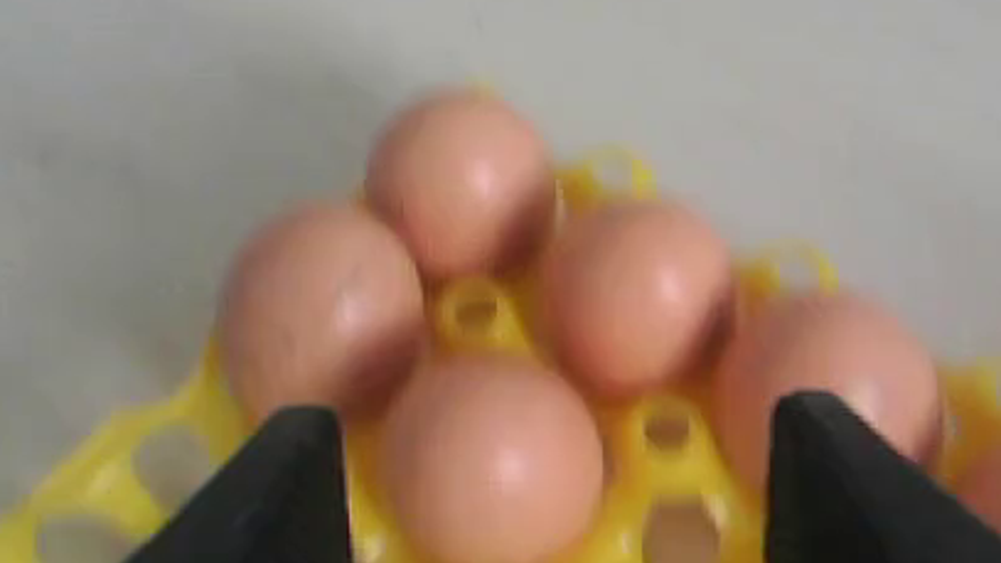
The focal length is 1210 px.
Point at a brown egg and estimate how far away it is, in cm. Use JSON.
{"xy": [323, 303], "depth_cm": 22.5}
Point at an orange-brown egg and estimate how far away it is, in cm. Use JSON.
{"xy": [842, 345], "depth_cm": 21.8}
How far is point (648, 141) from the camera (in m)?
0.33
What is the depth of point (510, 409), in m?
0.20
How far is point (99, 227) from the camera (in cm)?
32.7
